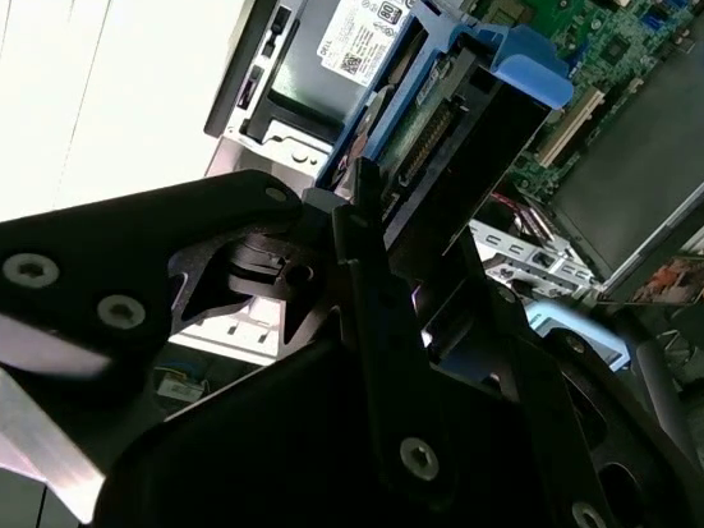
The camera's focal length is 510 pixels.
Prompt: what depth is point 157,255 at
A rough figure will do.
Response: 0.08 meters.

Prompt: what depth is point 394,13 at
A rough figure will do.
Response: 0.27 meters.

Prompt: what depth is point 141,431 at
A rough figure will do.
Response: 0.07 meters.

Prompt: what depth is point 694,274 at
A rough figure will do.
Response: 0.65 meters.

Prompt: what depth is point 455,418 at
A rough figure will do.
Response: 0.08 meters.

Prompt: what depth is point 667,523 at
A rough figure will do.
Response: 0.09 meters.

